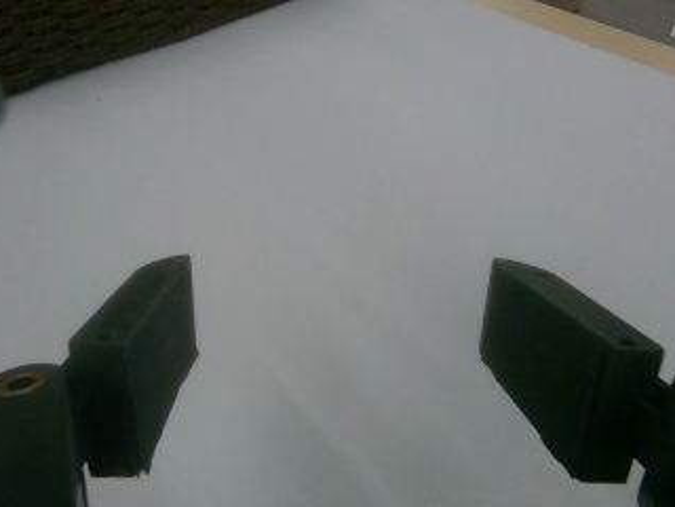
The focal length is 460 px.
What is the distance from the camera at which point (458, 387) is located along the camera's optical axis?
0.187 metres

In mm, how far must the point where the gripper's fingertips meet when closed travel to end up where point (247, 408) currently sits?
90

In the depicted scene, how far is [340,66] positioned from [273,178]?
0.136 m

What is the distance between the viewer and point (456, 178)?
0.882 ft

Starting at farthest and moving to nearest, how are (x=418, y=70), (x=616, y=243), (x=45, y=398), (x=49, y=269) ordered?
(x=418, y=70)
(x=616, y=243)
(x=49, y=269)
(x=45, y=398)

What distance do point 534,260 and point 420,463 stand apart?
0.382ft

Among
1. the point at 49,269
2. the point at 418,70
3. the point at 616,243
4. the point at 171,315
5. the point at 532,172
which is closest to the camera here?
the point at 171,315

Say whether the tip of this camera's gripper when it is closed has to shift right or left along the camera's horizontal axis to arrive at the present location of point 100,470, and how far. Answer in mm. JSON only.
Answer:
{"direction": "left", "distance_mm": 36}

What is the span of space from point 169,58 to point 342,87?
0.470 feet

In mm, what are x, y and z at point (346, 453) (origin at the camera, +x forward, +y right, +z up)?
(168, 3, -73)

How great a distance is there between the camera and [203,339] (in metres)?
0.195

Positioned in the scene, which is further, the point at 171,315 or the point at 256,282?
the point at 256,282

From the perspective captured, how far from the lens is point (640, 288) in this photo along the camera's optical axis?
0.223m

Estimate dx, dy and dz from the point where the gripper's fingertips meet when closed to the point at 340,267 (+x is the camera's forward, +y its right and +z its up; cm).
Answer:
(11.1, 0.2, 0.0)

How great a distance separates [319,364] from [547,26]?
405 mm

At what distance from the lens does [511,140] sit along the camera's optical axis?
29.4 centimetres

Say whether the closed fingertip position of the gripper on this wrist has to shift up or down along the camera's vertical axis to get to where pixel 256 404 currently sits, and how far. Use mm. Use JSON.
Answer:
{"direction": "down", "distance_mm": 53}

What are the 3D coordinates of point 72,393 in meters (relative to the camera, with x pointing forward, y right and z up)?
(0.065, -0.039, -0.021)

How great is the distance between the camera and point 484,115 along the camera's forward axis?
311 mm

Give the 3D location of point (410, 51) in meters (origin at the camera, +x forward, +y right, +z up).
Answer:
(0.365, 0.056, 0.158)

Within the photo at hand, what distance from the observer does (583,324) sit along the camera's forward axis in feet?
0.252

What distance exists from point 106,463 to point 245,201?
7.59 inches

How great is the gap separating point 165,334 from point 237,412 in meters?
0.106

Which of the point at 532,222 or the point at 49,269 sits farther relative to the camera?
the point at 532,222

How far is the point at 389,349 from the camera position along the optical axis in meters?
0.196

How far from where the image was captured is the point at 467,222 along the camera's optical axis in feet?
0.807

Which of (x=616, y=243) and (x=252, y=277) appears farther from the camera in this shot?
(x=616, y=243)
